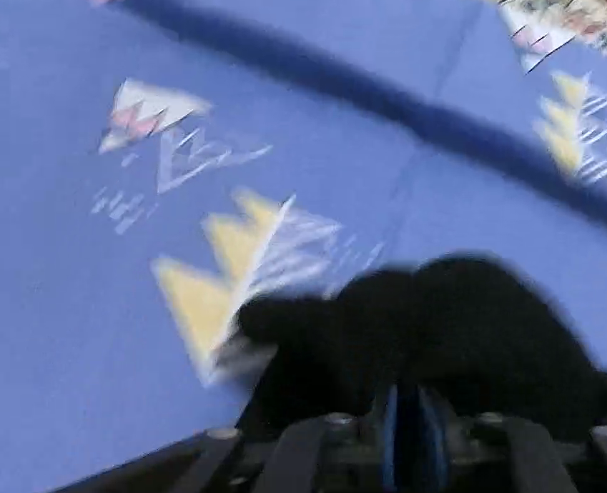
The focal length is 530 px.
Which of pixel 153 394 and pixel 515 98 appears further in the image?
pixel 515 98

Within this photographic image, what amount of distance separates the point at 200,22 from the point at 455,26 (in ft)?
0.777

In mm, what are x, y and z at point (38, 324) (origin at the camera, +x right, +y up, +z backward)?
(-120, -33, -216)

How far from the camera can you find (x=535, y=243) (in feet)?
1.201

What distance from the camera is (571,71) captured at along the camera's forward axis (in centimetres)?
44.7

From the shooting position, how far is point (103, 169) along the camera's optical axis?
306 millimetres

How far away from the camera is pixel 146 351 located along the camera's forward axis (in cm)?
22.0

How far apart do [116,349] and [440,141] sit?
31.4cm

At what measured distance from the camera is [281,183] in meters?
0.337

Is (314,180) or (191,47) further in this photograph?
(191,47)

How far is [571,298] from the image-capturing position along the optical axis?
330 mm

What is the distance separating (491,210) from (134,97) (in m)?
0.283

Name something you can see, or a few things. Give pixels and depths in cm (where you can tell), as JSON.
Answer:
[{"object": "black pants", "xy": [435, 327]}, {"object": "blue sheet", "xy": [42, 279], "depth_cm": 23.5}]

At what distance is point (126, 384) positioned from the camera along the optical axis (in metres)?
0.206

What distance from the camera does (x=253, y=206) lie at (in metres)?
0.309

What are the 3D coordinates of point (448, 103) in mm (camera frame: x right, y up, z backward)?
(117, 120, -418)

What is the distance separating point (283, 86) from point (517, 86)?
20.7cm

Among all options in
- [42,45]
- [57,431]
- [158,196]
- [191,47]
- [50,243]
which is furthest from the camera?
[191,47]
